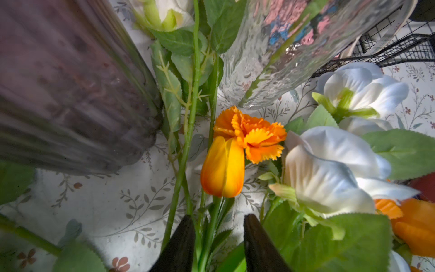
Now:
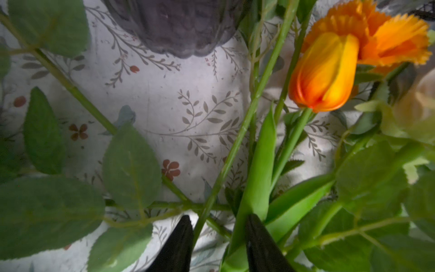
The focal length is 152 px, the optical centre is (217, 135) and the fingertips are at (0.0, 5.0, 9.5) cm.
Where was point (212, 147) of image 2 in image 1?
[157, 232]
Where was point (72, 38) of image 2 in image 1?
[16, 181]
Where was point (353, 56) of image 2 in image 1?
[238, 156]
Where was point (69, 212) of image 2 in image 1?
out of view
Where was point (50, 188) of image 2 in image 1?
out of view
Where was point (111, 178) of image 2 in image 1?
out of view
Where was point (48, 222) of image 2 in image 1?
out of view
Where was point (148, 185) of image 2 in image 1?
out of view
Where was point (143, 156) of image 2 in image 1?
[88, 267]
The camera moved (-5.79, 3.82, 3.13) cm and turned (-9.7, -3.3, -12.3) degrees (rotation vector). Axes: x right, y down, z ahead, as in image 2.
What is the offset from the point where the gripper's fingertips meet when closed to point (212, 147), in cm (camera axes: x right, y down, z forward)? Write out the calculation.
In image 1: (157, 232)
Lens distortion: small
With the camera's turn undone = (157, 232) rotated by (9.7, 3.3, 12.3) degrees = (156, 185)
Parallax in x = 156 - 212 = -56 px
Pixels from centre = 156 - 217 = -61 px
Depth = (focal length * move right - pixels from centre * move ahead) / parallax = (152 * (-5.79) - (-61) * 3.13) / (-56) = (-880.08 - (-190.93)) / (-56) = -689.15 / (-56) = 12.3 cm
Right of the camera = (x - centre x) * depth / focal length = (212 - 217) * 12.3 / 152 = -0.4 cm
Down from the camera = (y - centre y) * depth / focal length = (147 - 135) * 12.3 / 152 = 1.0 cm
From the fingertips = (right, down, depth) - fingertips = (-0.4, 1.0, 12.3) - (0.0, 5.0, 9.5) = (-0.4, -4.0, 2.8) cm
Between the fingers? no
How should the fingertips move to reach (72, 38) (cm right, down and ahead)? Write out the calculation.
In image 1: (16, 181)
Lens distortion: small, but non-square pixels can throw off triangulation
Depth: about 10.0 cm
Right of the camera: about -9.5 cm
Down from the camera: about -6.0 cm
From the fingertips = (right, down, depth) - fingertips = (-9.5, -6.0, 10.0) - (0.0, 5.0, 9.5) = (-9.5, -11.0, 0.5) cm
Between the fingers? no
